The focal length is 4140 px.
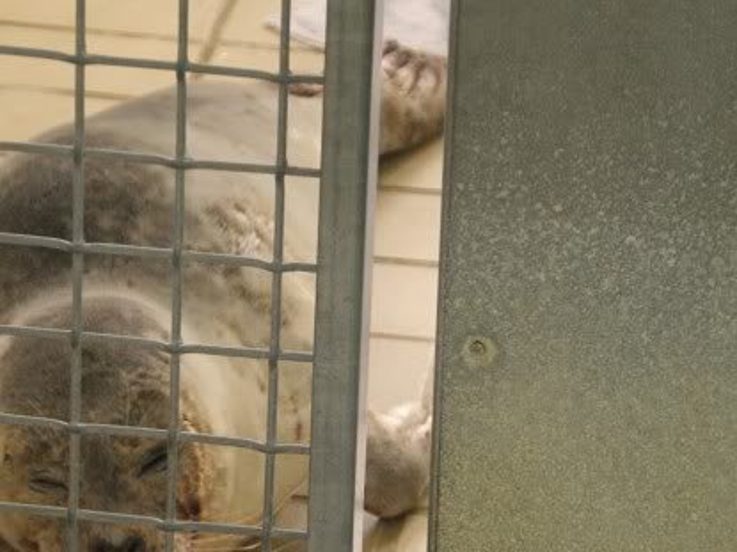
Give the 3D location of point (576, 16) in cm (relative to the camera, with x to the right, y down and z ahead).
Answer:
(20, -25, 405)

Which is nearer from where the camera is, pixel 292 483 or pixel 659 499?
pixel 659 499

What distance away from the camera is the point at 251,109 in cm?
679

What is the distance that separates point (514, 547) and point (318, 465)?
225mm

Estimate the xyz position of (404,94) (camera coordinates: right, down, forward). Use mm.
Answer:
(67, -343, 7859)

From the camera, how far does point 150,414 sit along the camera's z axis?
5164 millimetres

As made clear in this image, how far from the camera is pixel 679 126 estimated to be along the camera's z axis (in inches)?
161

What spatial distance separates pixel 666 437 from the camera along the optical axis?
14.0 ft

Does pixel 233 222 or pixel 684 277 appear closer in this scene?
pixel 684 277

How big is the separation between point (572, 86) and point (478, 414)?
411 millimetres

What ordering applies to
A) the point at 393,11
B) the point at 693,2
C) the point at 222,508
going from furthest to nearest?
the point at 393,11, the point at 222,508, the point at 693,2

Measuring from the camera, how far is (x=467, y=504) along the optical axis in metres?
4.38

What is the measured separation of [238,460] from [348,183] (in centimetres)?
131

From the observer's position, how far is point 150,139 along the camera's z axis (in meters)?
6.24

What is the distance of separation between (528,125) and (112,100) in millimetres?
4104

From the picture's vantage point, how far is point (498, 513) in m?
4.37

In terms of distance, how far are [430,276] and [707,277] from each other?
3038mm

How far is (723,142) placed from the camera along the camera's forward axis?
161 inches

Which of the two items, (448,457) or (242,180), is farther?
(242,180)

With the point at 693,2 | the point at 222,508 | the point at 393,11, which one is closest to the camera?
the point at 693,2

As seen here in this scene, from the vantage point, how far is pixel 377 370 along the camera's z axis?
6736mm

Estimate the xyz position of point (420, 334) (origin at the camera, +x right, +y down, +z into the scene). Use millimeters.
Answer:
(86, 98, 6893)

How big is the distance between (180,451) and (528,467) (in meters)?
0.95
